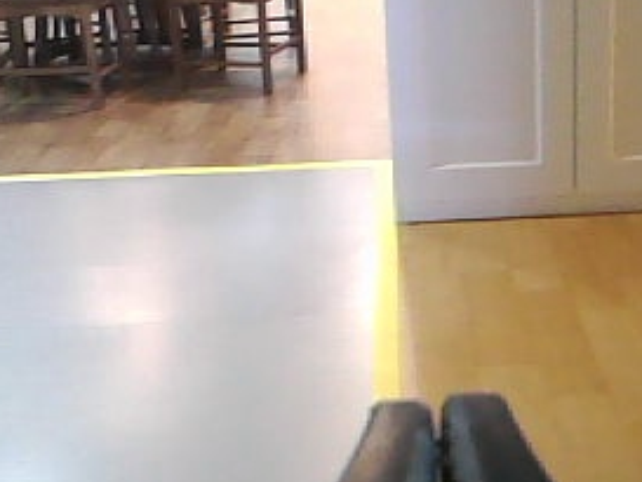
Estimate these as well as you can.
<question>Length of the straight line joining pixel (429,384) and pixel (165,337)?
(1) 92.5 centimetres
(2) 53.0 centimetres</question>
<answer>2</answer>
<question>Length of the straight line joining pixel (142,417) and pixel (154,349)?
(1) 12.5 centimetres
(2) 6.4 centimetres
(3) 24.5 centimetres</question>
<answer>3</answer>
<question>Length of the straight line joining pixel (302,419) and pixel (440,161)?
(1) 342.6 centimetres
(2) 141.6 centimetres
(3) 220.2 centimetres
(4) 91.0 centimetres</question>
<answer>4</answer>
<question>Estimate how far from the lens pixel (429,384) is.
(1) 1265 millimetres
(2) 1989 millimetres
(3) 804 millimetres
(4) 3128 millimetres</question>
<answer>2</answer>
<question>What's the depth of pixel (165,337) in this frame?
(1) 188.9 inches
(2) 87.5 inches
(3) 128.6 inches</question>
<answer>2</answer>
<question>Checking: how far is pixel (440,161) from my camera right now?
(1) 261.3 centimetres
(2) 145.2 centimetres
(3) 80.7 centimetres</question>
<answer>1</answer>
